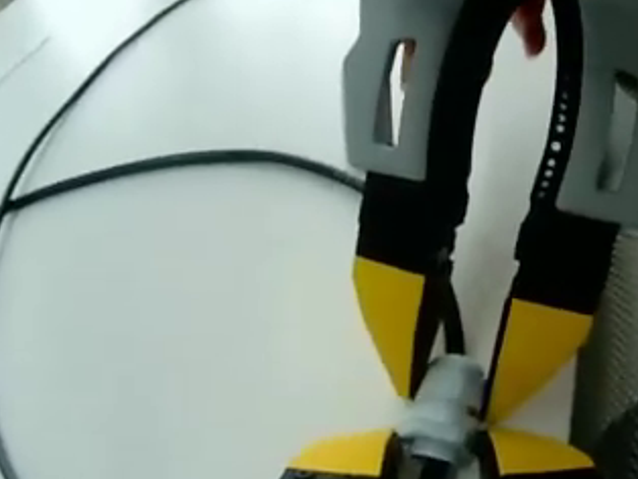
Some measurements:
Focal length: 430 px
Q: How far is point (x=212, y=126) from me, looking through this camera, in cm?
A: 23.2 cm
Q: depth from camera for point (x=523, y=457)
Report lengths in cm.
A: 8.0 cm
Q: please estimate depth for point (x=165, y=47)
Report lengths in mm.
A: 316 mm
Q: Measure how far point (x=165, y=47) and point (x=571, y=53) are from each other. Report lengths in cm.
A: 32.4 cm
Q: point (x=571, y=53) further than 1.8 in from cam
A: Yes
